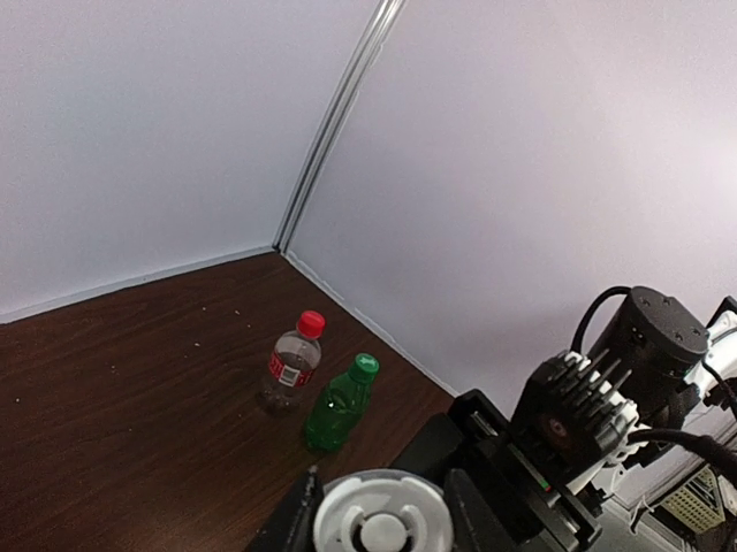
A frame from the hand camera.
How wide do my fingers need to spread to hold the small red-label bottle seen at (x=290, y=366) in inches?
2.3 inches

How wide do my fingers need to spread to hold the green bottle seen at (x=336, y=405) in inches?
2.2 inches

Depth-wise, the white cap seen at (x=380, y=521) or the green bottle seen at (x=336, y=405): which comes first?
the white cap

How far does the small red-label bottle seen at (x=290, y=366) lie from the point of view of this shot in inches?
18.3 inches

